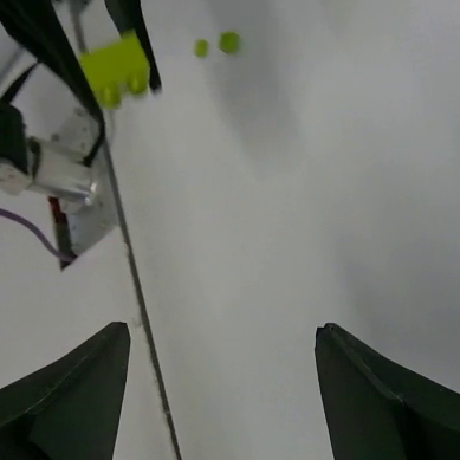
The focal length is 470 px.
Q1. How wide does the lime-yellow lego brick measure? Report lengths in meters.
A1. 0.032 m.

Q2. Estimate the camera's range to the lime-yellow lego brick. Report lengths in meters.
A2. 0.236 m.

